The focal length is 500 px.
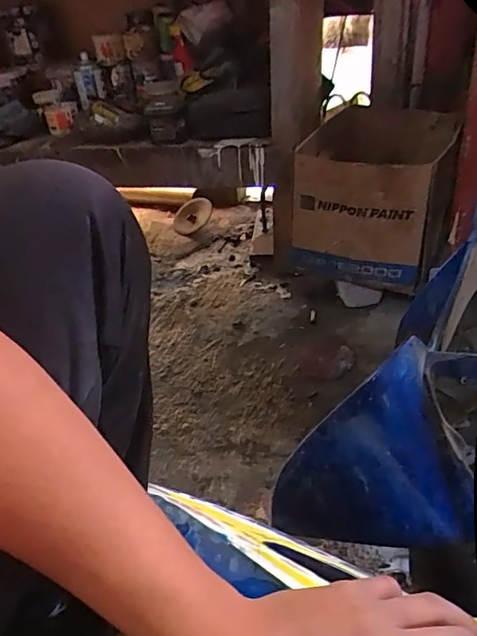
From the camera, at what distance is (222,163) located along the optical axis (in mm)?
1012

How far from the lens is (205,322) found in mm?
1042

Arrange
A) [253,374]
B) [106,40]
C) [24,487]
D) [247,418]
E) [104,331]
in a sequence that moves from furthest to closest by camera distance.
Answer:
[106,40] → [253,374] → [247,418] → [104,331] → [24,487]

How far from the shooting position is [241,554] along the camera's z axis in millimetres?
379

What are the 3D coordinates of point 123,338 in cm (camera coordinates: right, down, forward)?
(-8.0, 1.4, 35.1)

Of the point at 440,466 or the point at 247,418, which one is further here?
the point at 247,418

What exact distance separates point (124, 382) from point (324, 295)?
2.385ft

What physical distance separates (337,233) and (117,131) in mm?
526

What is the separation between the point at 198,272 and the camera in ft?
4.03

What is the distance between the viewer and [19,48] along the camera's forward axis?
49.47 inches

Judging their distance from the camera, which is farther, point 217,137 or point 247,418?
point 217,137

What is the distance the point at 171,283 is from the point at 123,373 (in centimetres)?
84.5

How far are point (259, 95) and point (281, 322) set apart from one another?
1.411ft

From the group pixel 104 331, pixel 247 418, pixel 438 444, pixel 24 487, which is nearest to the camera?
pixel 24 487

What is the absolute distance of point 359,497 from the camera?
47.1 cm

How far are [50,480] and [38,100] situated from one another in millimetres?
1185

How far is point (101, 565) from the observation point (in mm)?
253

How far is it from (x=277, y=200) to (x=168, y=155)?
24.4 cm

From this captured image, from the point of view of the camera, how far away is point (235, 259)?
1.25m

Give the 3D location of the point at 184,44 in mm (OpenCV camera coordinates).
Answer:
(-125, -630, 1160)

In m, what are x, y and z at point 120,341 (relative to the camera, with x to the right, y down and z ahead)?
(-0.082, 0.016, 0.348)

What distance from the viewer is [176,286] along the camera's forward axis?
1.18 meters

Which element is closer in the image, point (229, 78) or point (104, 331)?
point (104, 331)
